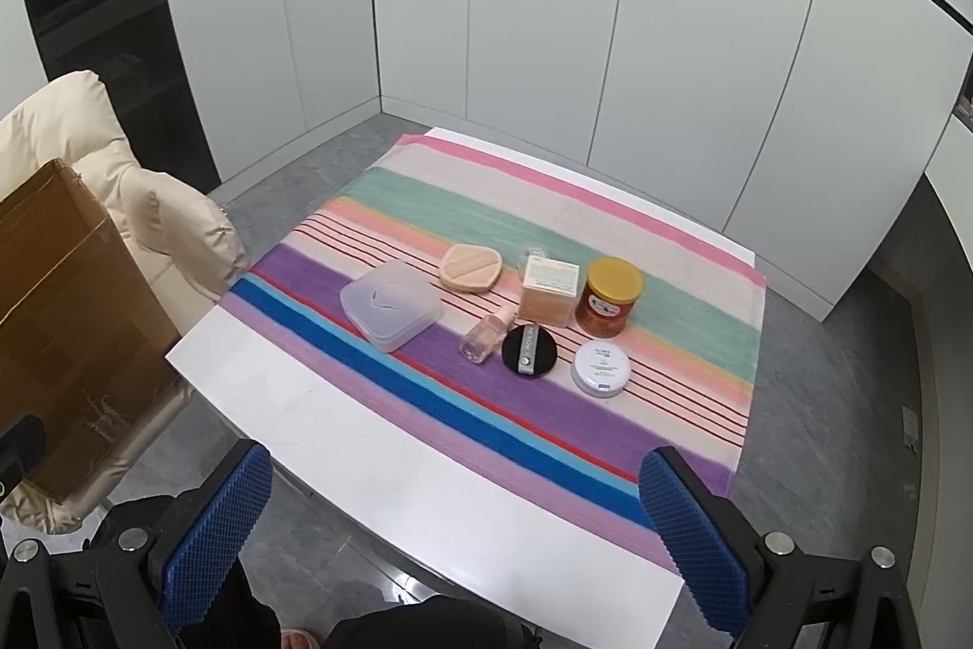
To grasp the black round compact at (x=528, y=348), the gripper must open about 5 cm.
In this image, the depth of the black round compact at (x=528, y=348) is roughly 41 cm.
The yellow lid at (x=612, y=277) appears at a camera distance of 40 cm.
